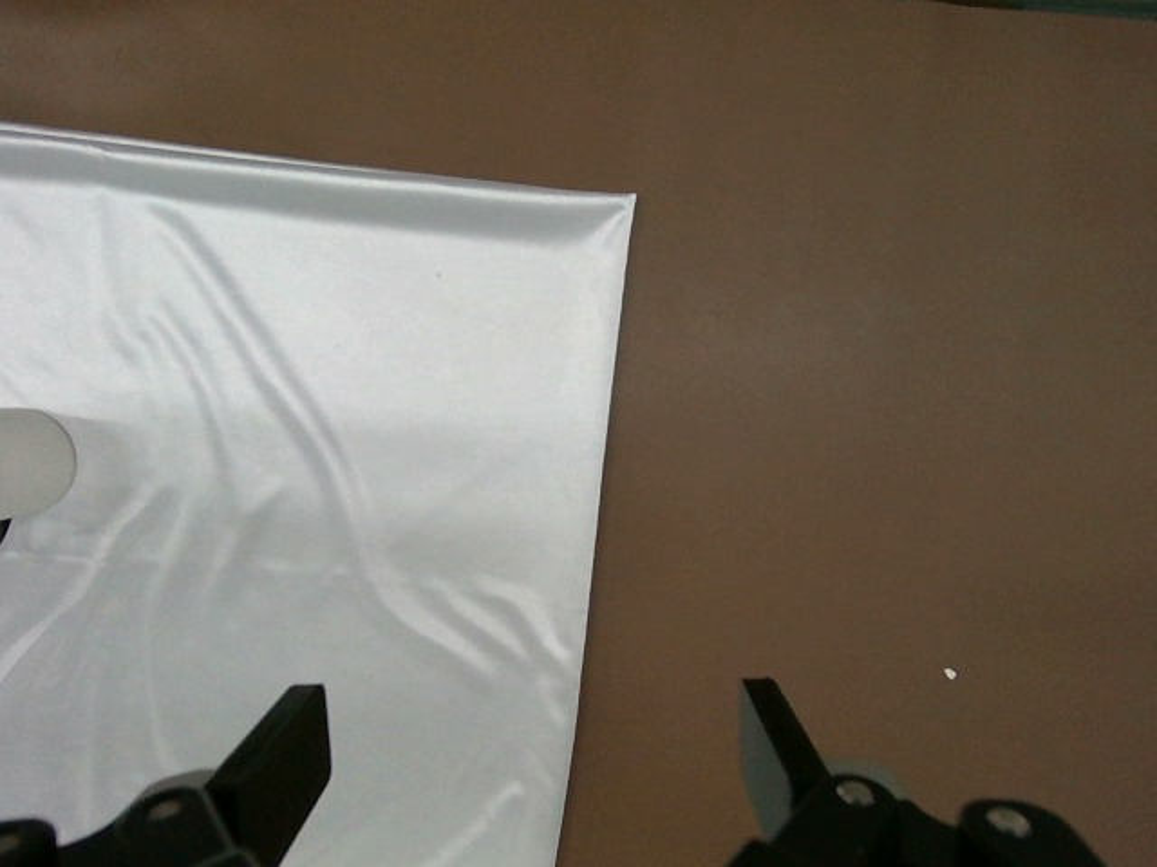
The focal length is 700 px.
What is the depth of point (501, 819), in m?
0.590
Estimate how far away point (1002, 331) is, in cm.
55.0
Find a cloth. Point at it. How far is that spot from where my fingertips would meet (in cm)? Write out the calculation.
Where the fingertips would meet: at (536, 690), depth ≈ 16.4 cm
Cloth: at (322, 378), depth ≈ 56.7 cm
Ahead = object depth - fingertip depth = 56.7 - 16.4 = 40.3 cm
Right of the fingertips ≈ -20.0 cm
Down from the fingertips ≈ -10.7 cm
Distance = sqrt(ahead^2 + right^2 + down^2) = sqrt(40.3^2 + (-20.0)^2 + (-10.7)^2) = 46.2 cm
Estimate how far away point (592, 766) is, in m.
0.587
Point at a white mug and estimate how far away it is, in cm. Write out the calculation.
Location: (38, 456)
Edge pixels: (37, 410), (37, 510)
Apparent size = 510 - 410 = 100 px
True size ≈ 8.3 cm
Depth = focal length * true size / apparent size = 700 * 8.3 / 100 = 58.1 cm
